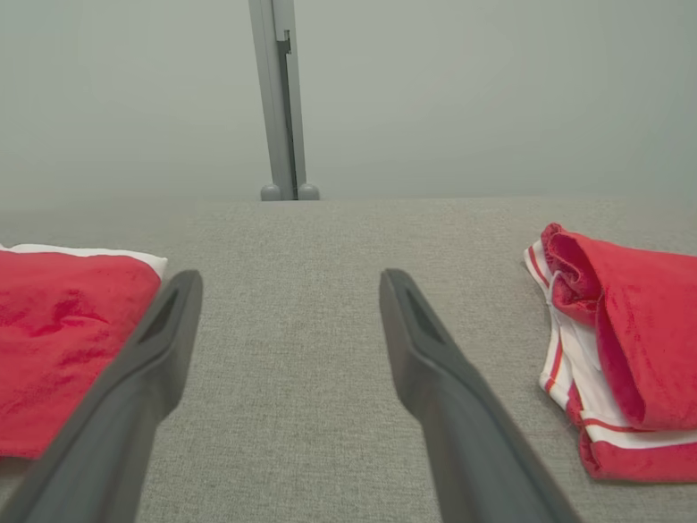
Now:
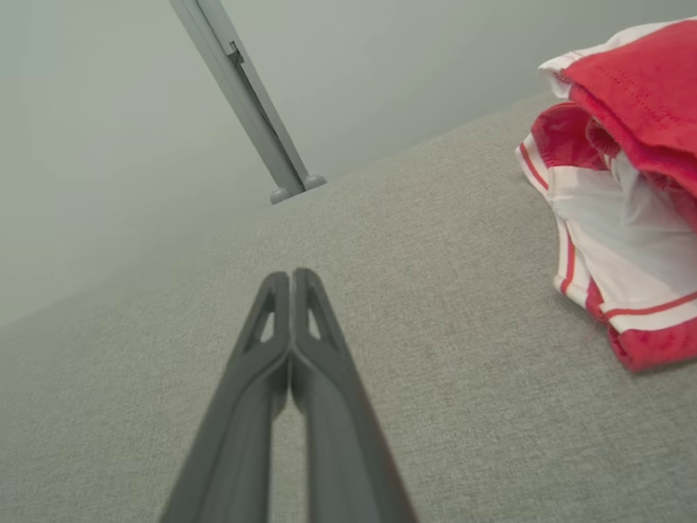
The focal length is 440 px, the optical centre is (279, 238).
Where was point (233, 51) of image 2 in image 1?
[284, 39]
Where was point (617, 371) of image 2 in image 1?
[579, 472]
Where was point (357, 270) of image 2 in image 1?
[357, 297]
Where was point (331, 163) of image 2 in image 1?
[337, 181]
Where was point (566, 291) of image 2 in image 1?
[549, 388]
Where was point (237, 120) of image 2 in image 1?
[259, 105]
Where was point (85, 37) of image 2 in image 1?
out of view
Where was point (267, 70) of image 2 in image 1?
[308, 71]
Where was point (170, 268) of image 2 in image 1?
[157, 224]
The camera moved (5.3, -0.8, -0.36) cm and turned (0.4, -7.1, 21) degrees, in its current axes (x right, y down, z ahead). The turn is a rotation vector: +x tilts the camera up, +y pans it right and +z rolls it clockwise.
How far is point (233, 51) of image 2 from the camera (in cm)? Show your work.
Same point in image 1: (284, 39)
Lens distortion: small
With the camera's turn undone = (284, 39) rotated by (-0.4, 7.1, -21) degrees = (266, 44)
Disparity in x = 266 − 233 = 33 px
Pixels from centre = 266 − 279 = -13 px
Depth = (focal length × move right − pixels from centre × move ahead) ÷ disparity = (440 × 5.3 − (-13) × (-0.36)) ÷ 33 = (2332 − 4.68) ÷ 33 = 2327.32 ÷ 33 = 70.5 cm
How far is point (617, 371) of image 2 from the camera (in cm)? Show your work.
Same point in image 1: (579, 472)
Lens distortion: too large to triangulate
Depth by eye ≈ 19.1 cm
